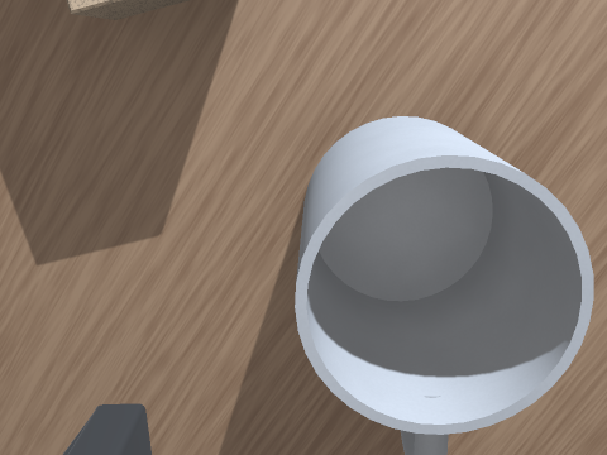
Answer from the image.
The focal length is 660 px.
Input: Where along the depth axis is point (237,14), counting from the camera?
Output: Point (237,14) lies at roughly 237 mm from the camera.
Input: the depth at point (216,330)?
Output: By my estimate, point (216,330) is 270 mm from the camera.
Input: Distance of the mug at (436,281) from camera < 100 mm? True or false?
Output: False
